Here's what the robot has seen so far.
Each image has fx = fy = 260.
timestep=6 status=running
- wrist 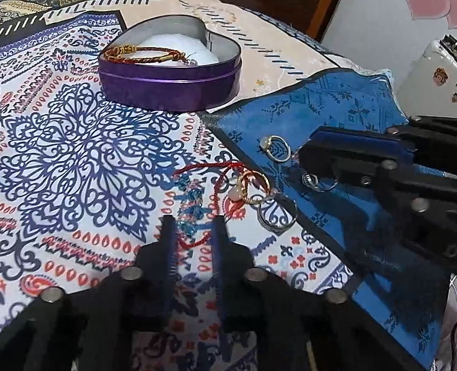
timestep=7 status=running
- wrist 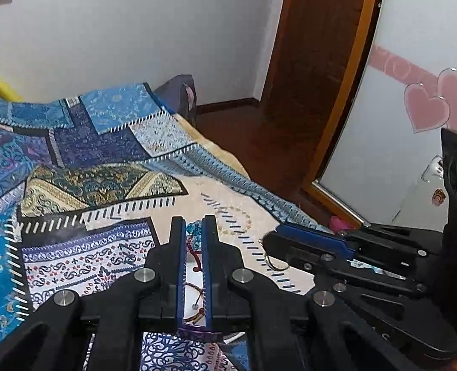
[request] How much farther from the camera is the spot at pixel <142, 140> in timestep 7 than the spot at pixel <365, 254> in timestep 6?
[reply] 0.483m
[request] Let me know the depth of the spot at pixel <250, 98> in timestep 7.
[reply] 2.268m
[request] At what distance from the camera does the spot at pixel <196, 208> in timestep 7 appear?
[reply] 0.375m
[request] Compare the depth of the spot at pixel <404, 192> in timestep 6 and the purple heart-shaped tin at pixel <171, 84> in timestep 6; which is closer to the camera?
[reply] The spot at pixel <404, 192> in timestep 6
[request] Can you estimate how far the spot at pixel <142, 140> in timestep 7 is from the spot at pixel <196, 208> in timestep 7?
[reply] 0.326m
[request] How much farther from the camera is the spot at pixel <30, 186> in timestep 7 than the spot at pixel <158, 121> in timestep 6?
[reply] 0.110m
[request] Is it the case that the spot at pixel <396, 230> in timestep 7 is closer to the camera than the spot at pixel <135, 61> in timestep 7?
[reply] Yes
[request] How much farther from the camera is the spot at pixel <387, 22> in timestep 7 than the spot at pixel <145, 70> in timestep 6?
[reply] 0.668m
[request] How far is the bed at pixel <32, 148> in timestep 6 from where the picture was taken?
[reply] 0.131m
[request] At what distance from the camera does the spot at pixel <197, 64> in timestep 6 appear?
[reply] 0.174m
